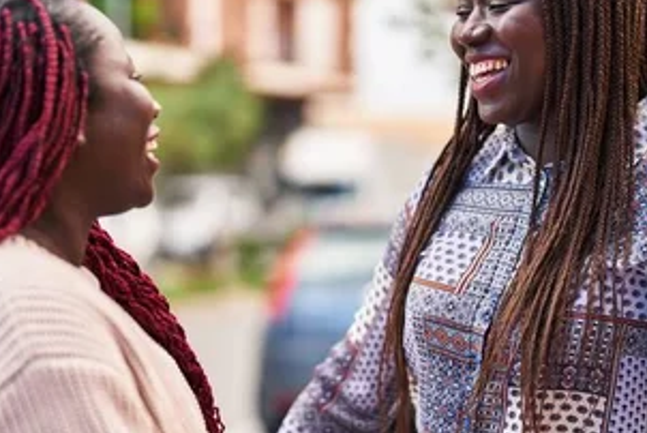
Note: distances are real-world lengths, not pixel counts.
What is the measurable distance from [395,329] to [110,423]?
96 cm

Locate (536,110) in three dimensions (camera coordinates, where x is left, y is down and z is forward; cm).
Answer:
(-28, -14, 235)

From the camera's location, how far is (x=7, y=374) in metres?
1.59

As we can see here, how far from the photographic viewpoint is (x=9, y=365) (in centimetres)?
159

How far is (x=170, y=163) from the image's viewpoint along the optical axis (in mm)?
28752

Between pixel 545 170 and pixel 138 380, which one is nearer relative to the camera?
pixel 138 380

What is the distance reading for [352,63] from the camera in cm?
5673

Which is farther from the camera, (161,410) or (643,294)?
(643,294)

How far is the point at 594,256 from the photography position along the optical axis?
2199 millimetres

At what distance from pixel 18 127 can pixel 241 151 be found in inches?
1213

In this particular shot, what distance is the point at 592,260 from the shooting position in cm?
220

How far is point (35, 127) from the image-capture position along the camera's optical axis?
1.72 meters

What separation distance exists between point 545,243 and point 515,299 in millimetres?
82

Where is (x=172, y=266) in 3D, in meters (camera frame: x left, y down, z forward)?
(2.54, 0.85, 29.47)

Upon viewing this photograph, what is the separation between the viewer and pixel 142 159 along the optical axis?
6.07 feet

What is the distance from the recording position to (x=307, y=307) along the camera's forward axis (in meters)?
10.5

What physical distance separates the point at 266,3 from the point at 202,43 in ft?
13.9

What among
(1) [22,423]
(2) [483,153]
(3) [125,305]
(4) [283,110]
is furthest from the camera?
(4) [283,110]

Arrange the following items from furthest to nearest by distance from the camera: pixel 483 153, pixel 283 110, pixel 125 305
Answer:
pixel 283 110, pixel 483 153, pixel 125 305

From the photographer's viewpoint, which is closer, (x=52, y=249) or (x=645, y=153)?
(x=52, y=249)

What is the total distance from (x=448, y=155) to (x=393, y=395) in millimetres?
367

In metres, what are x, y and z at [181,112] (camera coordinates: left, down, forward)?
(2.44, -1.78, 30.13)

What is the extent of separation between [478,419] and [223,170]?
30.4 metres
